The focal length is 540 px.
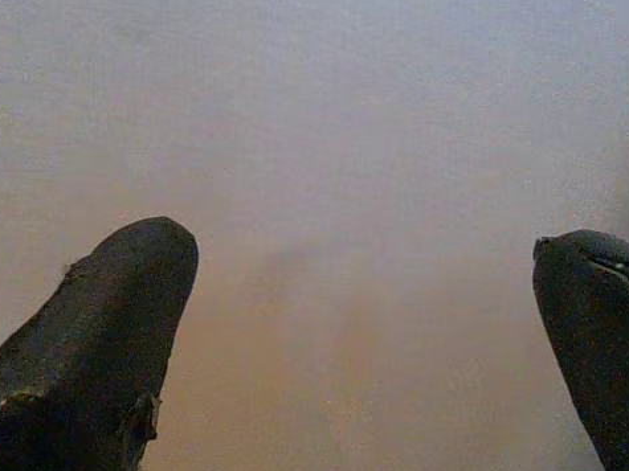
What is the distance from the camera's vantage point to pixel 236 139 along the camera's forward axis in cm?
22.8

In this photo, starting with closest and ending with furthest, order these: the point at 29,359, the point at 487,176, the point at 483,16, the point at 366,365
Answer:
the point at 29,359 < the point at 483,16 < the point at 487,176 < the point at 366,365

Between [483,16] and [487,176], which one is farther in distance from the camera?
[487,176]

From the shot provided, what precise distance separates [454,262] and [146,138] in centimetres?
20.6

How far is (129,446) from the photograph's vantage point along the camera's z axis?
74 millimetres

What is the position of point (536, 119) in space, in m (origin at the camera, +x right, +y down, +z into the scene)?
(0.123, -0.064, 0.293)

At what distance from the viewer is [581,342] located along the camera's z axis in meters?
0.084

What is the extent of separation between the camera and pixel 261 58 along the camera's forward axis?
8.34 inches

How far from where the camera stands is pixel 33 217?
212 mm

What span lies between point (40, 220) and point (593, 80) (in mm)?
285

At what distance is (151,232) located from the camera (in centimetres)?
9.1

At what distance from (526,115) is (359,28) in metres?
0.120

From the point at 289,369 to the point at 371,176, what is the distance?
134 mm

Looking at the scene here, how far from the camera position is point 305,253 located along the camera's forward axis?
0.282 metres

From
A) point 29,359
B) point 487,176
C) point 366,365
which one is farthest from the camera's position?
point 366,365

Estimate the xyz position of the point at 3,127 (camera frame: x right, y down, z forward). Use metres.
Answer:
(-0.110, -0.038, 0.190)

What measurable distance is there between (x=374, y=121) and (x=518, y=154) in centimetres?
10.3

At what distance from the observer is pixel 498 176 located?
0.307 m

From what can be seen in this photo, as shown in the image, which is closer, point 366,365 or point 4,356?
point 4,356

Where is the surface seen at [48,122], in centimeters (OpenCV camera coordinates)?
(-9.6, -4.1, 19.5)

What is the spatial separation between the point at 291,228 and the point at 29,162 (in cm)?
11.9

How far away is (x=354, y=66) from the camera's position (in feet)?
0.754

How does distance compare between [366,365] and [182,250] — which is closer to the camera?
[182,250]
